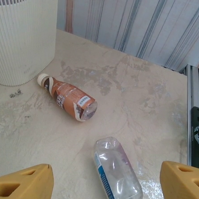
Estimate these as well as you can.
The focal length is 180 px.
Operator: How far do the arm's fingertips sit from the bin @ 7,40? Report lengths in inches. Leave out the unit.
Robot: 12.6
Operator: How far should the hand move laterally to line up with the brown bottle @ 70,99? Report lengths in inches. Leave out the unit. Count right as positive.
Robot: -2.9
Operator: how much further does the gripper need to advance to be level with the brown bottle @ 70,99
Report lengths in inches. Leave out the unit.
Robot: 10.6
